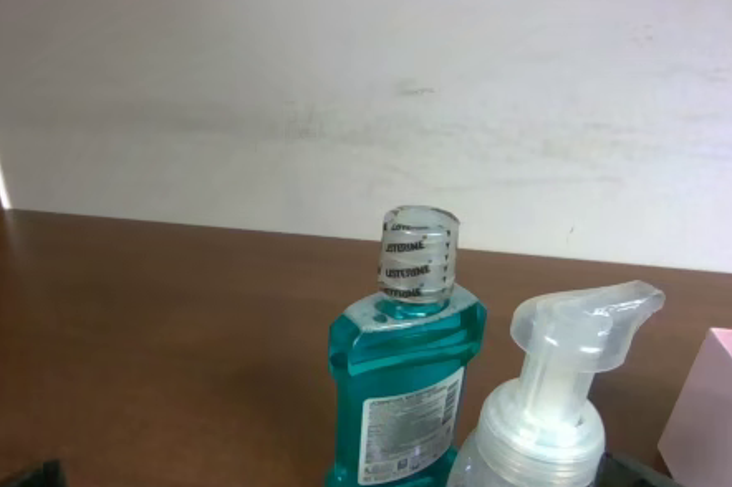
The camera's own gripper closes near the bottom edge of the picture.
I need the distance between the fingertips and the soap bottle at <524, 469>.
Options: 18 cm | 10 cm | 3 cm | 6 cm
10 cm
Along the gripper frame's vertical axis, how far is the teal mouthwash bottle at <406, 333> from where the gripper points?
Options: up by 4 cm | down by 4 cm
down by 4 cm
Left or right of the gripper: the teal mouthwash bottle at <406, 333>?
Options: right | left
right
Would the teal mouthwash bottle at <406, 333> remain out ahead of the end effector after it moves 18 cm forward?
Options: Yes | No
No
